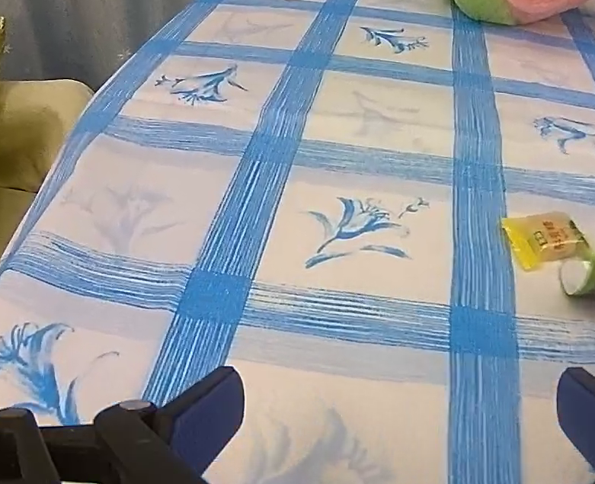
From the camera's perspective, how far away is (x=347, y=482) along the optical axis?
184 millimetres

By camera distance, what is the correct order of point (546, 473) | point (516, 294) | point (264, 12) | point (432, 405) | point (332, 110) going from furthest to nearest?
1. point (264, 12)
2. point (332, 110)
3. point (516, 294)
4. point (432, 405)
5. point (546, 473)

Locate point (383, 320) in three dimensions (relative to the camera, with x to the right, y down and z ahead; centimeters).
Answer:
(3.5, 3.3, 23.5)

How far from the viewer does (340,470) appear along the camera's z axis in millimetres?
187

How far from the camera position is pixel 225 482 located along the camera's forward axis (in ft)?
0.606

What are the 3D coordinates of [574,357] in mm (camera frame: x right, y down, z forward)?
(115, 49, 216)

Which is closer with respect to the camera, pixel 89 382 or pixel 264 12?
pixel 89 382

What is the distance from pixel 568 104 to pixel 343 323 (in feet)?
0.823

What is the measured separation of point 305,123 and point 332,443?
0.202m

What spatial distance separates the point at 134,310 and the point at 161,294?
0.56 inches

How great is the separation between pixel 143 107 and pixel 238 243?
0.141 meters

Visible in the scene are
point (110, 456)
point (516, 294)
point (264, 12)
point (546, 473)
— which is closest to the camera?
point (110, 456)

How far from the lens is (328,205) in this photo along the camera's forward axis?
28.7cm

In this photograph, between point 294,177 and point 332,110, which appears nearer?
point 294,177

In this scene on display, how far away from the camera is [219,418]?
0.124m

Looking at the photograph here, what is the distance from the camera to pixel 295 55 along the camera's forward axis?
0.405 metres

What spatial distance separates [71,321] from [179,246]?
0.063 m

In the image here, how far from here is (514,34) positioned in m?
0.451

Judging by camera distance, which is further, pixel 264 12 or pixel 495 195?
pixel 264 12

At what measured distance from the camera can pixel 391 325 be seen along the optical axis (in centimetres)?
23.3

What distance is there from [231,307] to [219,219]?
0.184 feet

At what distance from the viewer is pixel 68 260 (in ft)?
0.849

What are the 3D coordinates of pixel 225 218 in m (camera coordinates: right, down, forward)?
(-0.036, -0.012, 0.281)
